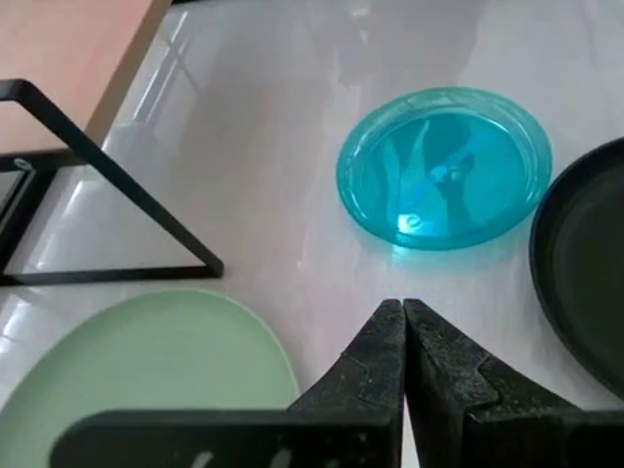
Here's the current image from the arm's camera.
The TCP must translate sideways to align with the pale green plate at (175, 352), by 13.8 cm left.
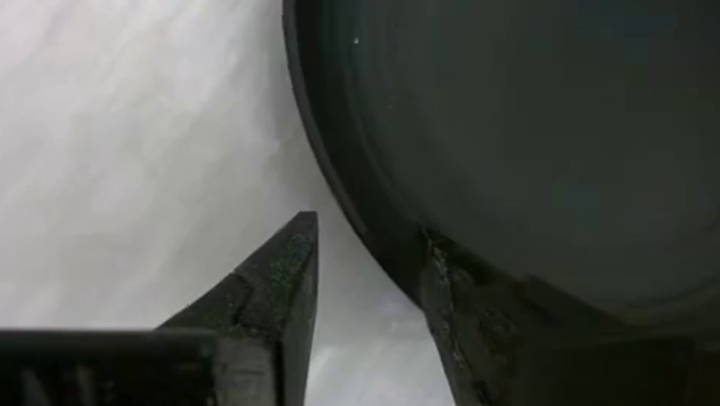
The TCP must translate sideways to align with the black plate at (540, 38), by 5.8 cm right.
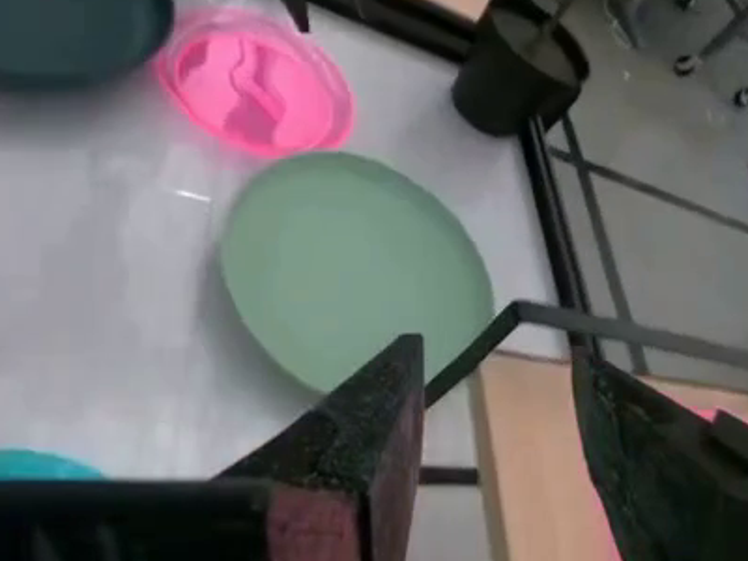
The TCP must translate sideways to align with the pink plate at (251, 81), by 15.5 cm left.
